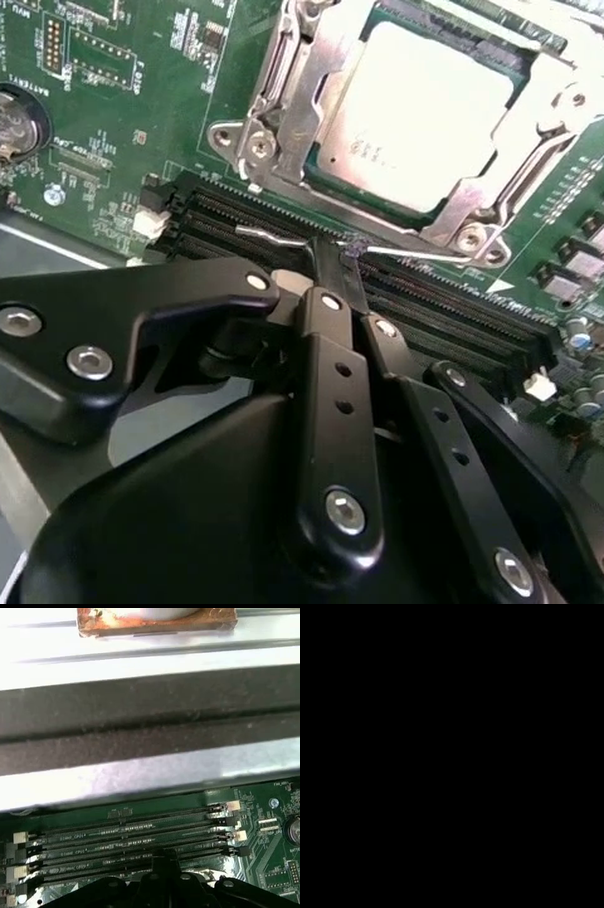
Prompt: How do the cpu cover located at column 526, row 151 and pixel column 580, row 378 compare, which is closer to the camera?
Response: cpu cover located at column 526, row 151

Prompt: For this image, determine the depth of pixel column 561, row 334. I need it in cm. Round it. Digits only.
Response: 18

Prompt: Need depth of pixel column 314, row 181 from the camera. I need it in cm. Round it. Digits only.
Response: 15

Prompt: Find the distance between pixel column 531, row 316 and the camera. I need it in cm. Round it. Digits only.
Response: 18

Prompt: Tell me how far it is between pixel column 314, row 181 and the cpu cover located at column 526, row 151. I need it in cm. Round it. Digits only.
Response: 6

